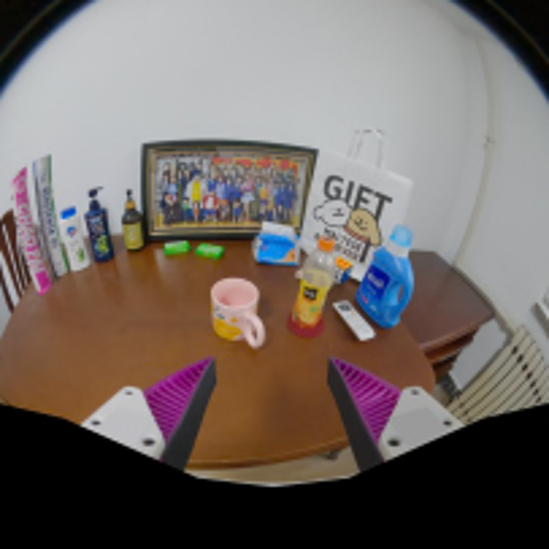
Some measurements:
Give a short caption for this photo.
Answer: Robot gripper facing a table of household items
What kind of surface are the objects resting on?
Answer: A brown wooden table
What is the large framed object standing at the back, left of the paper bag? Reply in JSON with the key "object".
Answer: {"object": "framed group photo"}
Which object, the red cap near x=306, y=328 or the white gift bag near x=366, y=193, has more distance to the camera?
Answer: white gift bag
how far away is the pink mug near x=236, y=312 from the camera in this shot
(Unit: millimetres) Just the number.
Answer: 511
